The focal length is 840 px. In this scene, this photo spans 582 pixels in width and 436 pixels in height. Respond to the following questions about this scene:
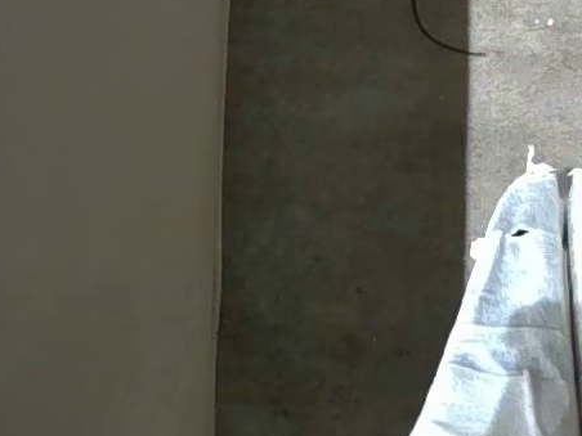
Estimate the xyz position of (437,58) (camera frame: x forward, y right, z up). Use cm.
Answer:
(58.6, 10.4, 11.4)

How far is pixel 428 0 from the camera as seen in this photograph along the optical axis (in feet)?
1.930

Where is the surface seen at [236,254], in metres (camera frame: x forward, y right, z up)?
(0.617, -0.036, -0.026)

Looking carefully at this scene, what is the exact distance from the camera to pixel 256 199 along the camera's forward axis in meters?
0.614

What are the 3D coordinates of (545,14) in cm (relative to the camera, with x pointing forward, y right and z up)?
(56.9, 17.9, 14.5)

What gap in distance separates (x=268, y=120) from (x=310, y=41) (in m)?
0.064

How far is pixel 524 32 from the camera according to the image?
0.572m

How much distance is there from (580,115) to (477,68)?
8.0cm

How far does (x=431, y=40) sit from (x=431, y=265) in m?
0.160

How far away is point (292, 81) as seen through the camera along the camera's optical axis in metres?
0.609

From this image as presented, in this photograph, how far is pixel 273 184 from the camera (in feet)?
2.007

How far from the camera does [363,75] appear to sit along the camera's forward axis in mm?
598

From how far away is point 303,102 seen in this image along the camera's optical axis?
1.993ft

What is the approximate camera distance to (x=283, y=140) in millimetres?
610

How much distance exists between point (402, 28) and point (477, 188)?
0.411 feet

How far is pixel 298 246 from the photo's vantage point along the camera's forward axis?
607 millimetres
